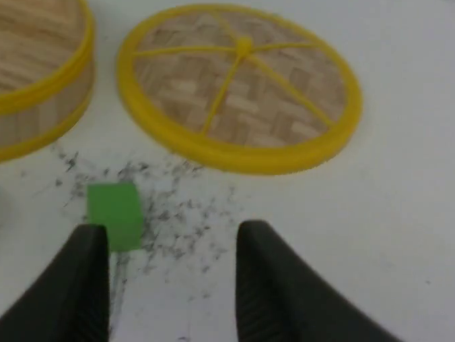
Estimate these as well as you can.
The estimated depth of the cube at pixel (113, 197) from the camera is 411 millimeters.
Edge to edge, the cube at pixel (113, 197) spans 36 millimeters.
As the crow flies, the basket at pixel (5, 40) to the cube at pixel (113, 197) is 204 millimeters.
